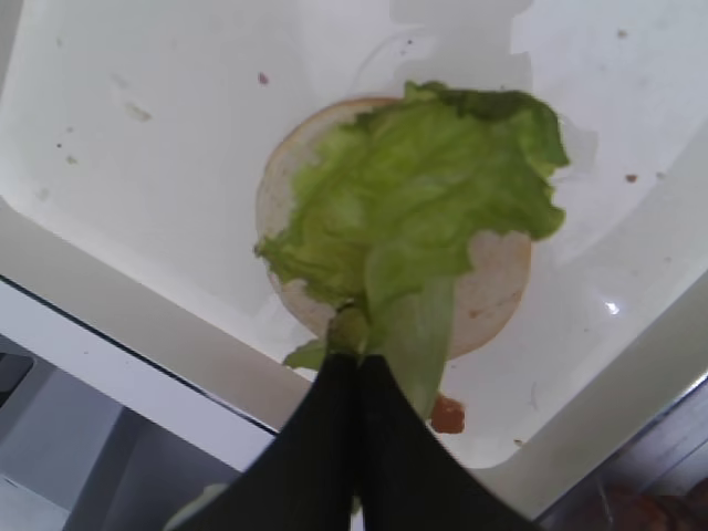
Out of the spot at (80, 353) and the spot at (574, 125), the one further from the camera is the spot at (80, 353).
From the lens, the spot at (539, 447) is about 20.7 cm away.
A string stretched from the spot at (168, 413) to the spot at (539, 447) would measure 16.0 cm.
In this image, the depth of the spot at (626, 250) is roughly 17.5 cm.
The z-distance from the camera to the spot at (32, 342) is 24.4 cm.
